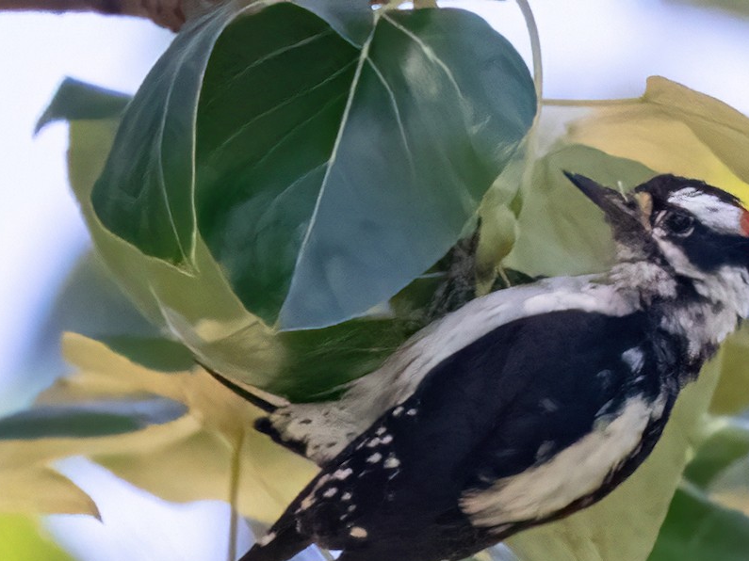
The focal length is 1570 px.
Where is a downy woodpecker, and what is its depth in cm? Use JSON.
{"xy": [517, 395], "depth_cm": 31.9}
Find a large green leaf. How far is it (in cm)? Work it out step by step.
Pixel: (216, 299)
Endpoints: (50, 106), (334, 391)
Span in the image = √((334 - 50)² + (391 - 106)²) = 402 px
Actual span ≈ 8.4 cm
Depth = focal length × actual span / span in the image = 1570 × 8.4 / 402 = 32.8 cm
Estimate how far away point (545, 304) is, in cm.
32.2
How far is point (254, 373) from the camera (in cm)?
32.7
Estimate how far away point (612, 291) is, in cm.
32.9
